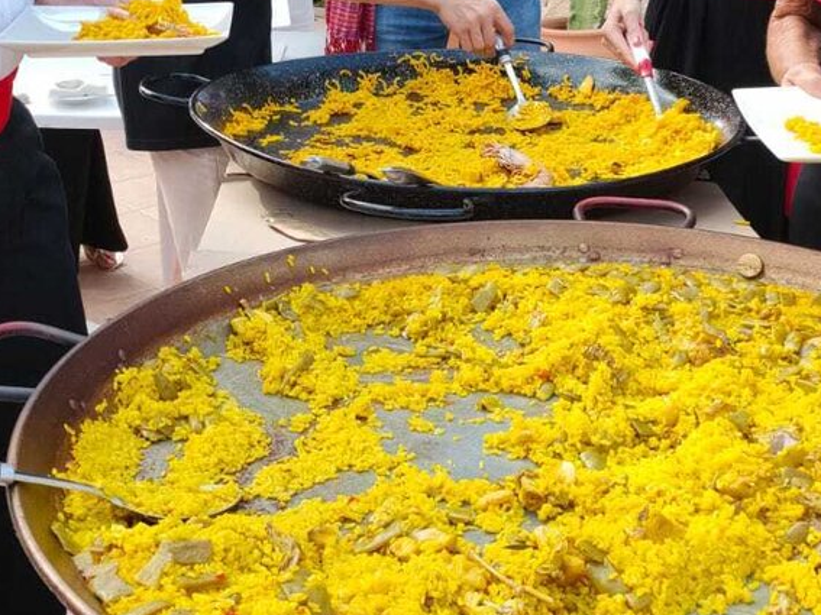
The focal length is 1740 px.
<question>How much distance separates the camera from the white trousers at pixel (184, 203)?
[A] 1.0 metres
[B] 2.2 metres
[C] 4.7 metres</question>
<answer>[B] 2.2 metres</answer>
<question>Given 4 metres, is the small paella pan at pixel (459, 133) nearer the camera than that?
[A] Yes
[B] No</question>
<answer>[A] Yes</answer>
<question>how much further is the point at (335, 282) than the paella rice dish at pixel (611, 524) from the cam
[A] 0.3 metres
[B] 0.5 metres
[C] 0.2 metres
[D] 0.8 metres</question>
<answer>[A] 0.3 metres</answer>
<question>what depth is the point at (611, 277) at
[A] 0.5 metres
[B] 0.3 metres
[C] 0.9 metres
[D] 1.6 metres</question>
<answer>[D] 1.6 metres</answer>
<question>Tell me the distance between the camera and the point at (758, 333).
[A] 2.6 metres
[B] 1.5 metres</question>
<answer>[B] 1.5 metres</answer>
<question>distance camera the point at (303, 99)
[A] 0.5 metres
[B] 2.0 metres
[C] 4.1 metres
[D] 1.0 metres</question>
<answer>[B] 2.0 metres</answer>
